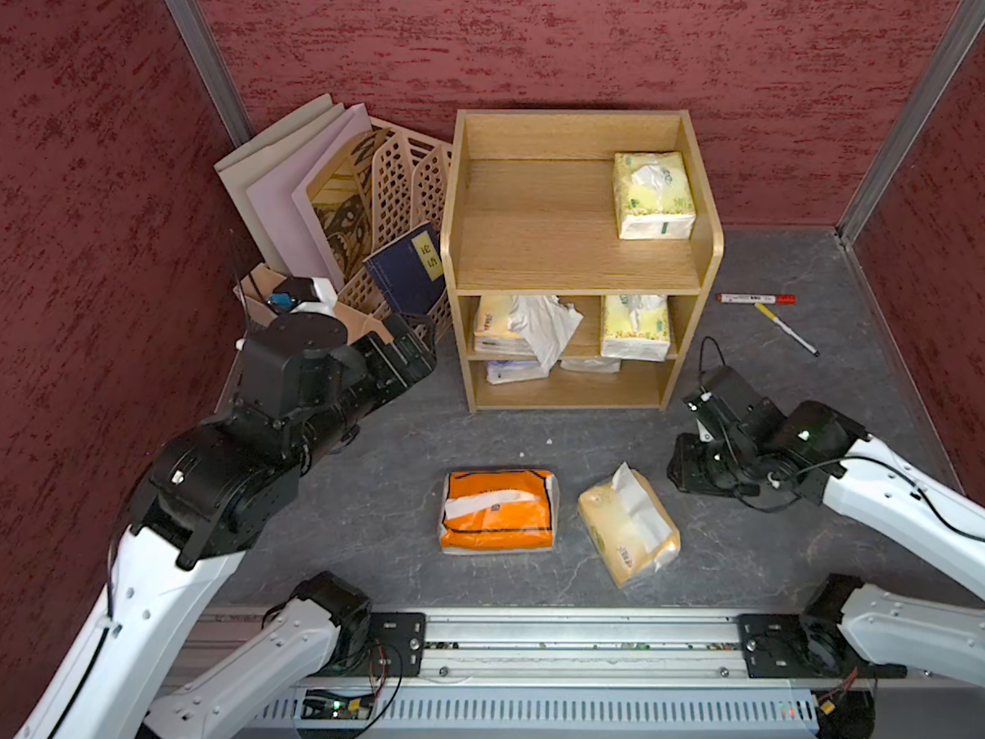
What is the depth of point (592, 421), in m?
0.960
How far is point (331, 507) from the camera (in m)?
0.871
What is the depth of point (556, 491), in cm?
83.1
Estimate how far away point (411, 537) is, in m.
0.844
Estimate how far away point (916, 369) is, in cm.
106.5
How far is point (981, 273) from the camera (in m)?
0.897
